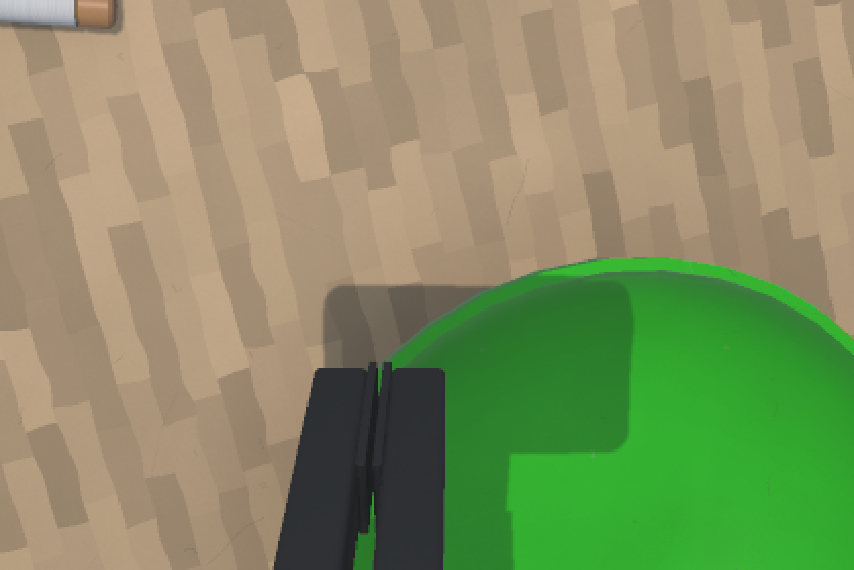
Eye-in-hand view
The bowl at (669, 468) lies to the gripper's right.
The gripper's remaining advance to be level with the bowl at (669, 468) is 0.116 meters.
